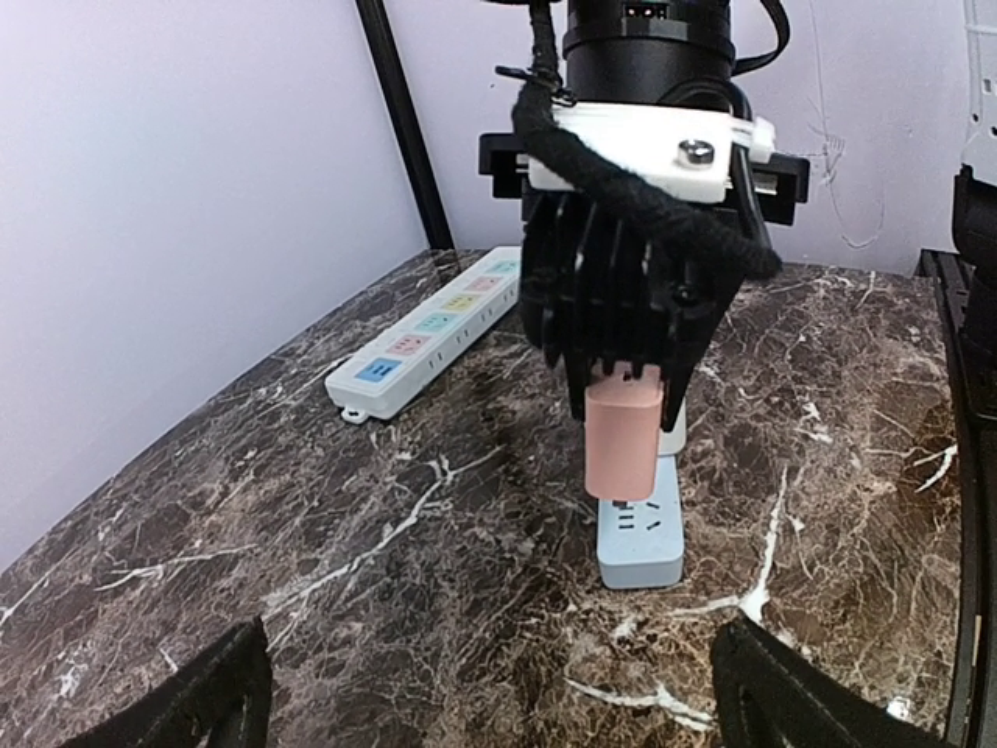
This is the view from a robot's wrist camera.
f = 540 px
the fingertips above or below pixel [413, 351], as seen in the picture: below
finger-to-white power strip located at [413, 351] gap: 39.6 centimetres
